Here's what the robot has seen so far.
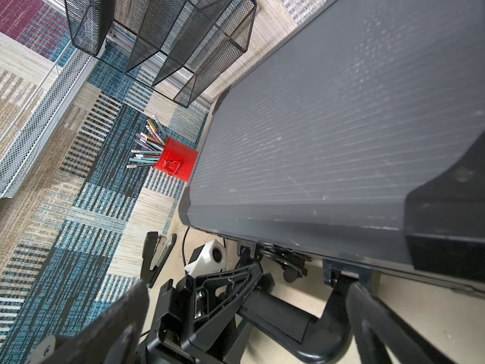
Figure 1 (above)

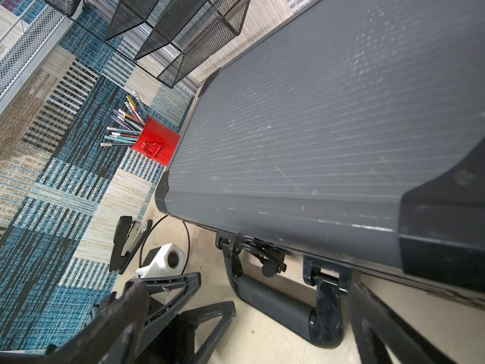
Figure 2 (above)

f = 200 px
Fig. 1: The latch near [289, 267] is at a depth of 209 millimetres.
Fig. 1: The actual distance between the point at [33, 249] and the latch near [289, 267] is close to 661 millimetres.
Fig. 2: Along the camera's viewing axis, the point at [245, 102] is 208 millimetres out.
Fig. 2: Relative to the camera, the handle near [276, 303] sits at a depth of 190 millimetres.
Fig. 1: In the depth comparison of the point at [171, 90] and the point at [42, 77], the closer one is the point at [42, 77].
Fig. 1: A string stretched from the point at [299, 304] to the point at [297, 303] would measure 3 millimetres.
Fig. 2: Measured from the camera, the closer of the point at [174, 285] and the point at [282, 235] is the point at [282, 235].
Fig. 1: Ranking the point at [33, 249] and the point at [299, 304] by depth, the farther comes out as the point at [33, 249].
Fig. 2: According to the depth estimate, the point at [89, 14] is 588 millimetres from the camera.
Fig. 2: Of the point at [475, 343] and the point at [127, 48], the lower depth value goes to the point at [475, 343].
